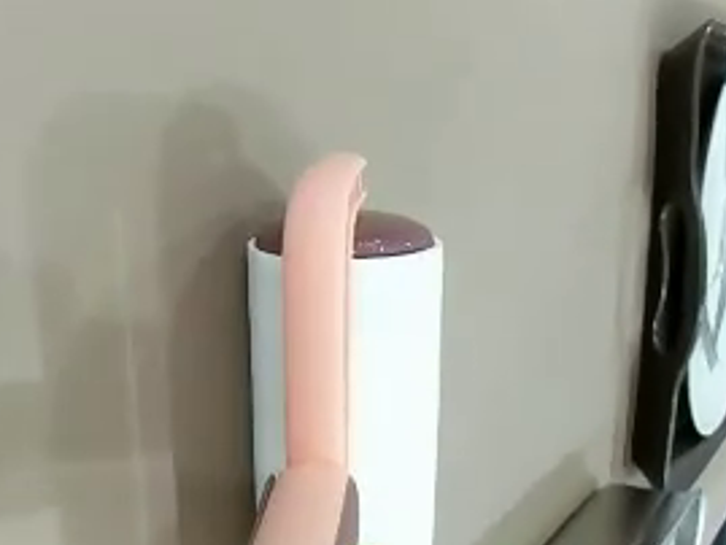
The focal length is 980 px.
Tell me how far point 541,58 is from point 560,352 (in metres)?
0.13

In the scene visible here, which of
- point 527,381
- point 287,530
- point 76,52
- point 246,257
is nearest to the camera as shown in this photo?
point 287,530

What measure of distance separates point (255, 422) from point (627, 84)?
1.029ft

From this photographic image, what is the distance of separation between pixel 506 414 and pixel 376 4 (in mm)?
183

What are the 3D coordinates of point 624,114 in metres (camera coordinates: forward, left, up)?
(0.468, -0.129, 0.078)

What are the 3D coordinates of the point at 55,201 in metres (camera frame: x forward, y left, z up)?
(0.181, 0.058, 0.014)

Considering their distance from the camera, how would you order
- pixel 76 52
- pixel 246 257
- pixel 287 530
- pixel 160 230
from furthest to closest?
pixel 246 257 → pixel 160 230 → pixel 76 52 → pixel 287 530

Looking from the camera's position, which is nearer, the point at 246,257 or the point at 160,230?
the point at 160,230

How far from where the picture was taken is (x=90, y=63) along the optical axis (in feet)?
0.60

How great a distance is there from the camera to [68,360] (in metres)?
0.19

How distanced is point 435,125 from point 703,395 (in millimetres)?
403

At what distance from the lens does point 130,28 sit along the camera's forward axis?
0.19 meters

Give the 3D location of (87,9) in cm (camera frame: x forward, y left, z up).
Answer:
(18.2, 5.3, 5.2)

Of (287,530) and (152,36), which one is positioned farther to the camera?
(152,36)

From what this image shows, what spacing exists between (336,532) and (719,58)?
48.6 cm

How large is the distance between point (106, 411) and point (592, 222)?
0.30 m

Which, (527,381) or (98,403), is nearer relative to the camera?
(98,403)

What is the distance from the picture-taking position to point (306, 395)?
0.17 meters

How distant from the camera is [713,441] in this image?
702mm

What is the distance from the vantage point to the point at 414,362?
0.21 metres

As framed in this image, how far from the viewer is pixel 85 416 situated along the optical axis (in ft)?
0.64

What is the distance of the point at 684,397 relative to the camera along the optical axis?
1.923 feet

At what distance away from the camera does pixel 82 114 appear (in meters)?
0.18
